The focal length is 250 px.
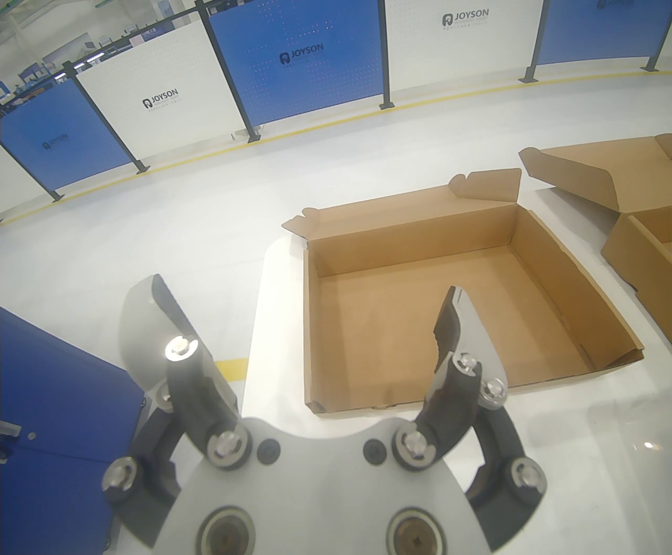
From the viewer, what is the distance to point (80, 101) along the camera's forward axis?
7.802ft

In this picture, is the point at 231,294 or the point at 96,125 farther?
the point at 96,125

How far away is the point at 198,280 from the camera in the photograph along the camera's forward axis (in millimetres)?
1608

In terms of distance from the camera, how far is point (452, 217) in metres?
0.36

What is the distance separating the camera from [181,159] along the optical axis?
3.00 meters

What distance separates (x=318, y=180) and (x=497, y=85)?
2.30 metres

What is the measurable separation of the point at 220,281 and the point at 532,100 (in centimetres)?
315.9

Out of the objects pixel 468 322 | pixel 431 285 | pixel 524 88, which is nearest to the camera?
pixel 468 322

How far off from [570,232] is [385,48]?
283.2 centimetres

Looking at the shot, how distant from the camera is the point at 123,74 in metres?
2.28

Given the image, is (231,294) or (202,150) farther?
(202,150)

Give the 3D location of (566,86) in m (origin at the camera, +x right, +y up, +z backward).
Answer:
(2.429, 1.916, -2.261)

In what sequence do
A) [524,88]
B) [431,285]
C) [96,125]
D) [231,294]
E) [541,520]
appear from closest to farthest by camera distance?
[541,520]
[431,285]
[231,294]
[524,88]
[96,125]

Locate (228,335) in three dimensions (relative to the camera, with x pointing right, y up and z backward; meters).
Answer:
(-0.516, -0.307, -1.316)

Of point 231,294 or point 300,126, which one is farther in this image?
point 300,126

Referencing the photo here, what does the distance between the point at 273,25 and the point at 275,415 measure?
9.900 feet

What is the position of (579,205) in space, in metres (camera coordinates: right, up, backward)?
(0.441, 0.124, -0.407)

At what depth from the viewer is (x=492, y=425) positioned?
0.243 feet

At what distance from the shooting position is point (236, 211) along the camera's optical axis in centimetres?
202.0

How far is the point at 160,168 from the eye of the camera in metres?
2.99

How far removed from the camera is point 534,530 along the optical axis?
0.19 meters

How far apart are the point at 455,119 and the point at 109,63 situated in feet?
10.95

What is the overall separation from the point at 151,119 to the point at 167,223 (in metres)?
1.50
